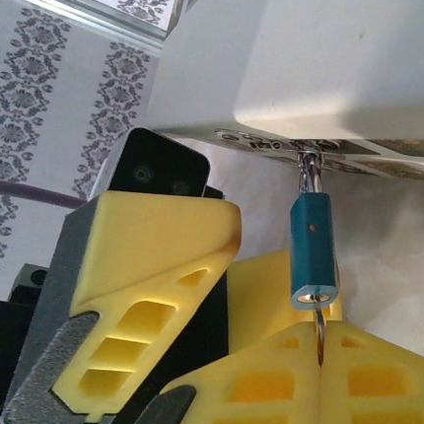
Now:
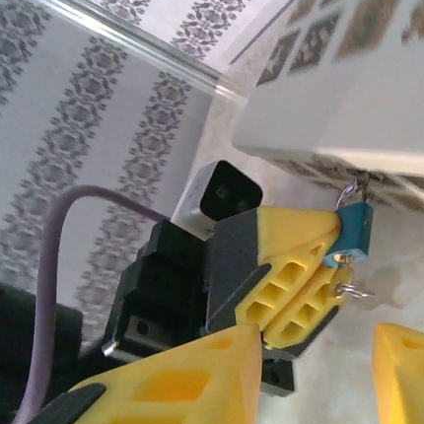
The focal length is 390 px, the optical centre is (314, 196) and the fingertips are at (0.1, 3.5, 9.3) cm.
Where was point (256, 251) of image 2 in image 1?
[74, 288]
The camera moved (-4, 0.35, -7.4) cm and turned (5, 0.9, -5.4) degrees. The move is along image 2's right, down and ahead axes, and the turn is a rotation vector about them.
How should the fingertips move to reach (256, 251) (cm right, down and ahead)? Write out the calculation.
Match in image 1: (74, 288)
Lens distortion: small
Corrected for the turn = (74, 288) rotated by (-5, -0.9, 5.4) degrees = (50, 302)
Shift in x = 50 − 256 = -206 px
Pixels from centre = 50 − 314 = -264 px
Depth = (focal length × move right − pixels from centre × move ahead) / shift = (390 × (-4) − (-264) × (-7.4)) / (-206) = (-1560 − 1953.6) / (-206) = -3513.6 / (-206) = 17.1 cm
Right of the camera = (x − centre x) × depth / focal length = (256 − 314) × 17.1 / 390 = -2.5 cm
Down from the camera = (y − centre y) × depth / focal length = (251 − 196) × 17.1 / 390 = 2.4 cm
Offset = (right, down, depth) − fingertips = (-2.5, 2.4, 17.1) − (0.1, 3.5, 9.3) = (-2.6, -1.1, 7.8) cm
Is that point where the fingertips would close? no
